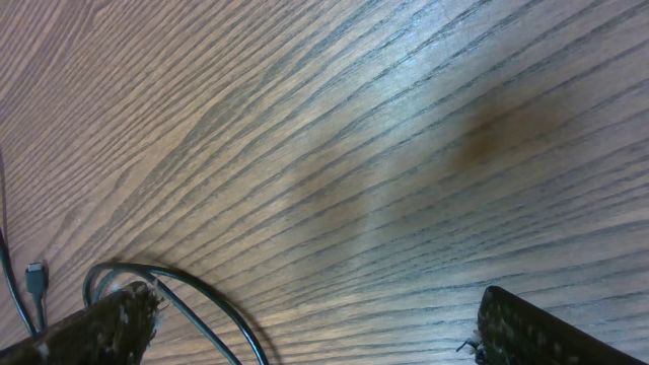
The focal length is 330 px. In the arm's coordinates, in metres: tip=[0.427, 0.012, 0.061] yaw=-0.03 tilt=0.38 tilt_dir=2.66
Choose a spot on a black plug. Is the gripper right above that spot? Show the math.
Black plug: at (34, 273)
Spot straight below the gripper: (370, 219)
Gap right in the picture ≈ -0.284 m
Gap up in the picture ≈ -0.090 m
Picture right, in the arm's axes = (cos(yaw), sin(yaw)) = (cos(-0.03), sin(-0.03)) = (1.000, -0.030)
Picture up, in the arm's axes = (-sin(yaw), cos(yaw)) = (0.030, 1.000)
Move = gap right × picture right + gap up × picture up = -0.284 × (1.000, -0.030) + (-0.090) × (0.030, 1.000) = (-0.287, -0.081) m
New position = tip + move = (0.427, 0.012) + (-0.287, -0.081) = (0.140, -0.069) m
Length of the move = √((-0.287)² + (-0.081)²) = 0.298 m
Lined up (within 0.02 m)? 0.298 ≥ 0.02, so no
